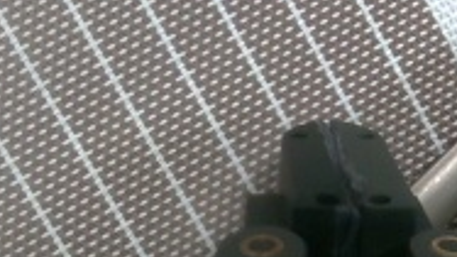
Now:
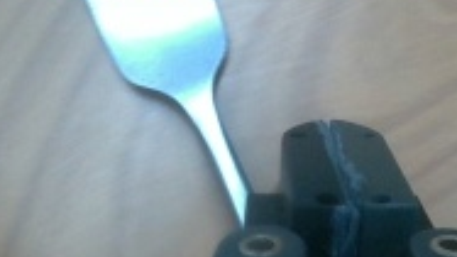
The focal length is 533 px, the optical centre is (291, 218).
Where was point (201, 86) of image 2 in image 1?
out of view
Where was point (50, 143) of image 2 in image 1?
out of view
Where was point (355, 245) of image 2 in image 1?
moved
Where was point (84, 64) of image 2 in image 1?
out of view
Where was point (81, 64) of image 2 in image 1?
out of view
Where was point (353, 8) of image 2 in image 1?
out of view
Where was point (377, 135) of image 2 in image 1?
moved
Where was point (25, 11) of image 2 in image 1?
out of view
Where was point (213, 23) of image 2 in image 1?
out of view
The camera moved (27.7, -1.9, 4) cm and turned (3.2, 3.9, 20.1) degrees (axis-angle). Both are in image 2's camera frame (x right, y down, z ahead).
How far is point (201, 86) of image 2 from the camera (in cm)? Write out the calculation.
In image 1: out of view, so can't triangulate
Estimated depth ≈ 10.9 cm
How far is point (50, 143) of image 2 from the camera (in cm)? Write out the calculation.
In image 1: out of view, so can't triangulate
Estimated depth ≈ 10.5 cm
